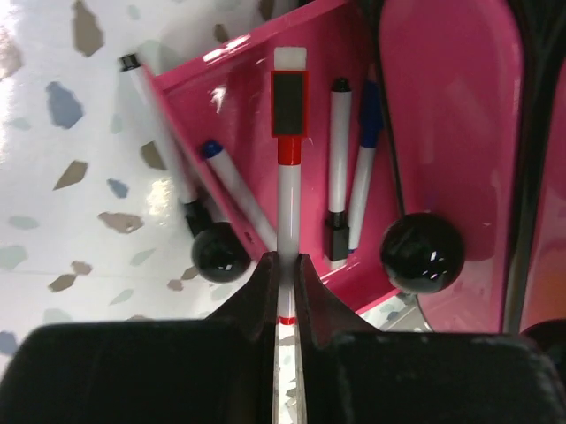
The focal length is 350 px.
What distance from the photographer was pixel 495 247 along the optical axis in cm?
10.6

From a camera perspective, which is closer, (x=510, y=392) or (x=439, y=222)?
(x=510, y=392)

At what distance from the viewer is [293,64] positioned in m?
0.116

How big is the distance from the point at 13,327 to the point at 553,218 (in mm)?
239

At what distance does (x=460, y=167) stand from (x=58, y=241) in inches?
7.06

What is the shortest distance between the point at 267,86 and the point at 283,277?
9.5 cm

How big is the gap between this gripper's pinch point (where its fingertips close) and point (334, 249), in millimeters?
66

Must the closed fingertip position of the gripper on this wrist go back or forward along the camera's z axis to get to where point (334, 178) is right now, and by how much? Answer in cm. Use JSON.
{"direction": "forward", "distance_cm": 3.9}

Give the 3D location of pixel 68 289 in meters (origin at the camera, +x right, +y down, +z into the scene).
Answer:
(-0.118, 0.038, 0.183)

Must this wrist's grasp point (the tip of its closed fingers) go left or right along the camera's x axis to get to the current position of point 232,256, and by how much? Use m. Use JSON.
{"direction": "left", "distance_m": 0.025}

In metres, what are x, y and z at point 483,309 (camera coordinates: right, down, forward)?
(0.073, 0.035, 0.130)

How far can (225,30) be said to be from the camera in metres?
0.153

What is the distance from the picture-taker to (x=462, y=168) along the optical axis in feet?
0.332

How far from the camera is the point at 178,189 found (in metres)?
0.177

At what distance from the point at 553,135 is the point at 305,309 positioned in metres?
0.066

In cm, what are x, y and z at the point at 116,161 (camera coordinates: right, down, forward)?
(-8.1, -2.6, 16.2)

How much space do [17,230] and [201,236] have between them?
8.5 cm

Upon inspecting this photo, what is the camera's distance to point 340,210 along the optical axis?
0.198 metres

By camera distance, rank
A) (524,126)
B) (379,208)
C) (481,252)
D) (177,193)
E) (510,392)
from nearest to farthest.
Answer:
(510,392) < (524,126) < (481,252) < (177,193) < (379,208)

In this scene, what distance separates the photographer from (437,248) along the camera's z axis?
0.120 m

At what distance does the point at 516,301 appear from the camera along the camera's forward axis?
0.356 ft

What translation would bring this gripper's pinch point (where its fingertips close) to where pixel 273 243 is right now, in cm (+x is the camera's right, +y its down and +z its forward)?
(-0.7, -0.4, 4.0)

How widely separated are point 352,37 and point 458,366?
160mm

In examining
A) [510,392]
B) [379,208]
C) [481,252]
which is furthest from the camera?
[379,208]

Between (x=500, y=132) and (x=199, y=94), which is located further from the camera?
(x=199, y=94)

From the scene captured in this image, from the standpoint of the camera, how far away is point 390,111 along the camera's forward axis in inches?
4.82

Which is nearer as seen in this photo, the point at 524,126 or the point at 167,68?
the point at 524,126
